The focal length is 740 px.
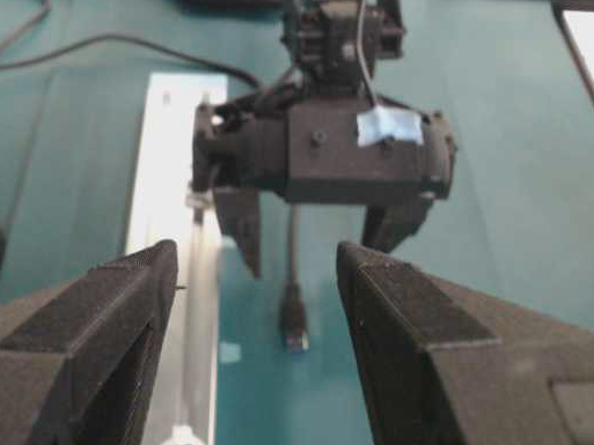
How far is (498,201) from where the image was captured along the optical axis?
0.569 m

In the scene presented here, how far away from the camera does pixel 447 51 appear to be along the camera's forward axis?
677 millimetres

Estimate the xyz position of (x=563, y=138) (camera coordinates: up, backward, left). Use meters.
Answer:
(0.070, -0.625, -0.219)

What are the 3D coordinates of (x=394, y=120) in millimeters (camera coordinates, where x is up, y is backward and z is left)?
(48, -352, -45)

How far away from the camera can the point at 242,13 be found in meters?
0.674

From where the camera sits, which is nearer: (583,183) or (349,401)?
(349,401)

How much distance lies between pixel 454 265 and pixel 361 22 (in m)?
0.220

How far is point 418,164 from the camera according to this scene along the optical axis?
350 mm

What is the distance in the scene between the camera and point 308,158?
0.344 meters

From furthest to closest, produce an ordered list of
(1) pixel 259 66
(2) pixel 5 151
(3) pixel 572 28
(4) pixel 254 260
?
(3) pixel 572 28, (1) pixel 259 66, (2) pixel 5 151, (4) pixel 254 260

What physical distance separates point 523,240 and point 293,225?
0.168 metres

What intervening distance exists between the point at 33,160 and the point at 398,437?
19.07 inches

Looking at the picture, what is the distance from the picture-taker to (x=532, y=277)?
20.71 inches

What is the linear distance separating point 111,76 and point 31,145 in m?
0.093

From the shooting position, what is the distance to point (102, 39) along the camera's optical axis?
63.2 centimetres

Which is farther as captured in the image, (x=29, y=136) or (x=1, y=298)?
(x=29, y=136)

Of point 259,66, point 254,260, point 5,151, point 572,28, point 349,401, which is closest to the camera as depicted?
point 254,260

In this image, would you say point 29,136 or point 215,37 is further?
point 215,37

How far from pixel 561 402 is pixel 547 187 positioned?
21.11 inches

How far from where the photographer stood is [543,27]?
2.364 feet

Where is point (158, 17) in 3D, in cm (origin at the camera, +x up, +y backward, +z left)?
(18.1, -65.8, 12.3)

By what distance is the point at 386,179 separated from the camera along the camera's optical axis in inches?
13.69

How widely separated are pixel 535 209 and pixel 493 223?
3.9 centimetres
